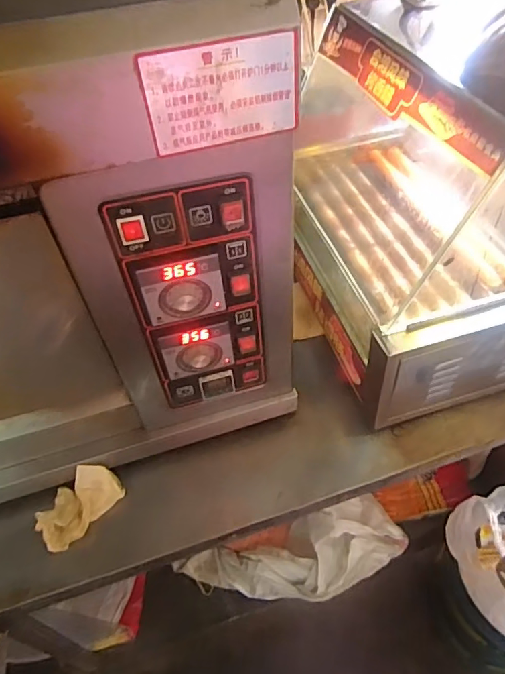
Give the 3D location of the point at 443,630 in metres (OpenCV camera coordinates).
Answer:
(0.448, 0.686, 1.163)

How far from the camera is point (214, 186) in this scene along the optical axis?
471 millimetres

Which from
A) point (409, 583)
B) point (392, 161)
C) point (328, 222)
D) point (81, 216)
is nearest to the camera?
point (81, 216)

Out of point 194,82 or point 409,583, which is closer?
point 194,82

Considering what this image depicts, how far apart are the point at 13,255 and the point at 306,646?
1.19 m

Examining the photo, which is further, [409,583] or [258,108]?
[409,583]

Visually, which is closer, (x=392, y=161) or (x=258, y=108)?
(x=258, y=108)

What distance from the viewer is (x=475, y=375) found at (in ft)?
2.51

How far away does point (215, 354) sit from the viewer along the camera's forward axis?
2.139 ft

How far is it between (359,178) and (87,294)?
64.2cm

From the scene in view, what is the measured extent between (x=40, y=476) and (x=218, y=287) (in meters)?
0.44

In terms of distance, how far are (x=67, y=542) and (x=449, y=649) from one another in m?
0.94

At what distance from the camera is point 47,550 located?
0.72m

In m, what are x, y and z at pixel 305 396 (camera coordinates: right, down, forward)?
(0.100, 0.110, 0.919)

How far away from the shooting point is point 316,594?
104.0cm

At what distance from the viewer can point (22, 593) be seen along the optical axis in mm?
700

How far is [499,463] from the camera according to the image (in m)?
1.20

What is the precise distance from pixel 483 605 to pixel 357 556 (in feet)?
0.90

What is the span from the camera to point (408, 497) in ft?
3.91

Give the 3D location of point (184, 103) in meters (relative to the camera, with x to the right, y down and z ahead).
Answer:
(-0.056, -0.192, 0.392)

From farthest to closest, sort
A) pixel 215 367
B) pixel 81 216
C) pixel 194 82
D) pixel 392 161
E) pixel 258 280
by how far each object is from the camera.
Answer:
pixel 392 161, pixel 215 367, pixel 258 280, pixel 81 216, pixel 194 82

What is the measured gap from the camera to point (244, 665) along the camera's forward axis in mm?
1220

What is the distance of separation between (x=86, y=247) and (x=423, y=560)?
1144 millimetres
